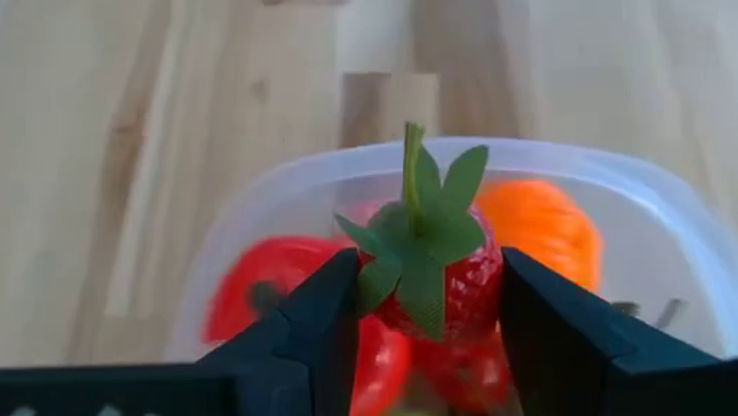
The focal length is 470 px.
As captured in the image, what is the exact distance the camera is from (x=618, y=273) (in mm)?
179

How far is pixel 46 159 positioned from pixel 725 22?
1.057 feet

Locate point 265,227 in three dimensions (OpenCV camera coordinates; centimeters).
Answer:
(-4.2, 0.8, 19.1)

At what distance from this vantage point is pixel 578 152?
192 mm

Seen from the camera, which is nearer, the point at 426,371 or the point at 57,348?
the point at 426,371

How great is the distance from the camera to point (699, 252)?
0.18 meters

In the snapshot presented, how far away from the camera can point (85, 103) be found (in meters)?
0.22

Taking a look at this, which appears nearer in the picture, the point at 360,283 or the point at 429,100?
the point at 360,283

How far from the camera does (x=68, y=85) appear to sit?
0.22 meters

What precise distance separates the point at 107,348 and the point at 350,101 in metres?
0.14

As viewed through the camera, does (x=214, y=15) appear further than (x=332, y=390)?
Yes

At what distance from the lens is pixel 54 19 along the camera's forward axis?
23.6 cm

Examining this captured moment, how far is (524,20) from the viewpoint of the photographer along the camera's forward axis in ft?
0.72

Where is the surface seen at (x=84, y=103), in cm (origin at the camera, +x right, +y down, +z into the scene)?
(-13.1, -4.8, 21.8)

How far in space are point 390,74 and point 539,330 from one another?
159 mm

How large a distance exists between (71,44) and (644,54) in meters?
0.28

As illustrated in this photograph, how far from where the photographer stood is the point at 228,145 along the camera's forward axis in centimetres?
20.7

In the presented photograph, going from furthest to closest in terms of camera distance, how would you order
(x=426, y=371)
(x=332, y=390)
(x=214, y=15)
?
(x=214, y=15), (x=426, y=371), (x=332, y=390)

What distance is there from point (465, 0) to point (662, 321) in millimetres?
167

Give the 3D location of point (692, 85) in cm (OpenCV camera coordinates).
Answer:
(14.8, -5.6, 20.4)

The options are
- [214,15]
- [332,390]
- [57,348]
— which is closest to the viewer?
[332,390]

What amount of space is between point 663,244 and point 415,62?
13.1 cm

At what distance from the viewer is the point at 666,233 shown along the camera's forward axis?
0.600ft
